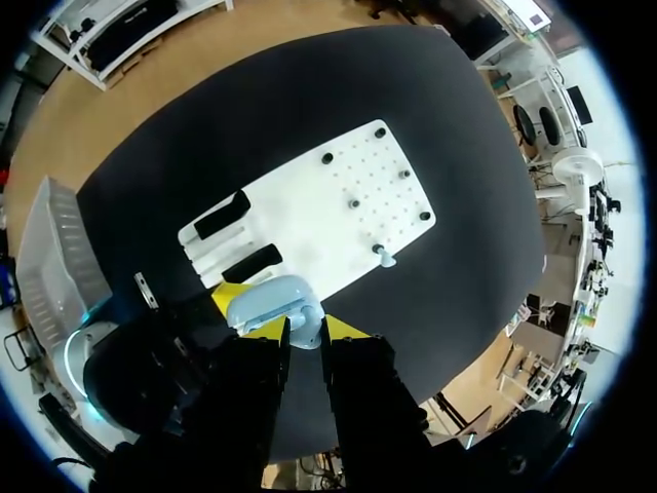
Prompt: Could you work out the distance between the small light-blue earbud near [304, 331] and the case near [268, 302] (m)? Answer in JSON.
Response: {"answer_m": 0.025}

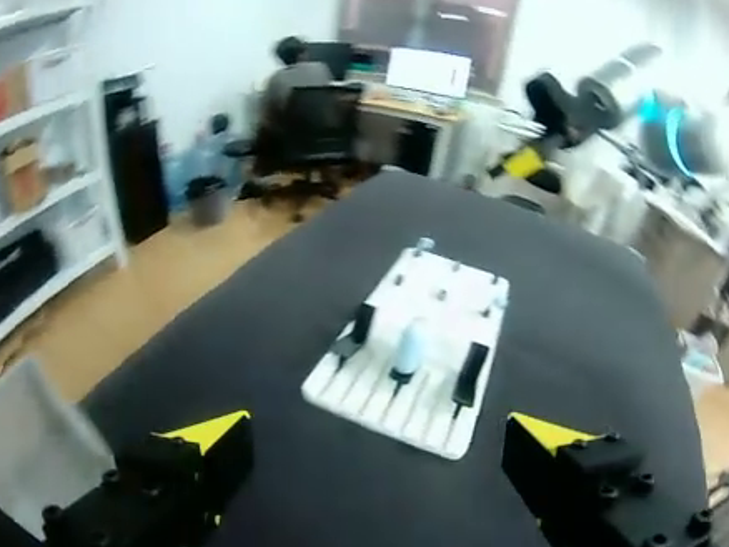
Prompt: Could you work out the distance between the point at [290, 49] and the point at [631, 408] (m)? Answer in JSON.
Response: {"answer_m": 2.285}

